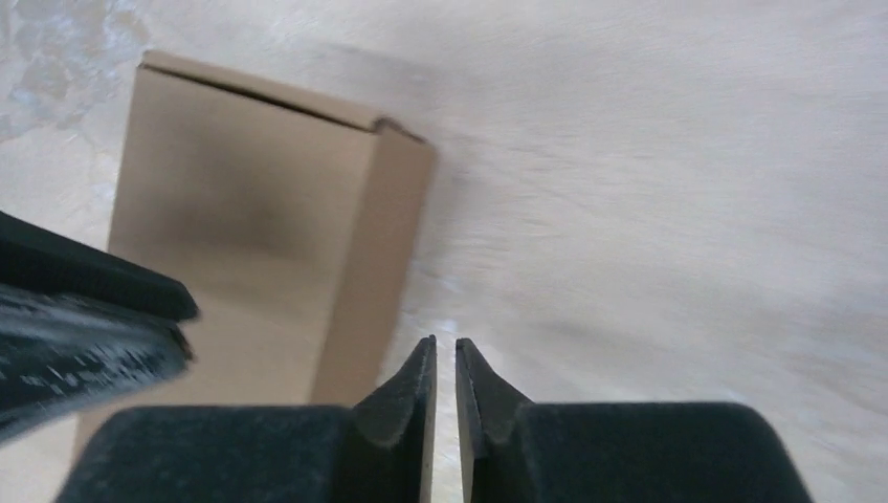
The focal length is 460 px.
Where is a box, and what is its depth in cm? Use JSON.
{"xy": [275, 177], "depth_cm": 13.9}
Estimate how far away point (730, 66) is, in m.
0.16
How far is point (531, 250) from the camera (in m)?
0.18
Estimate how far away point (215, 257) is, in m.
0.15
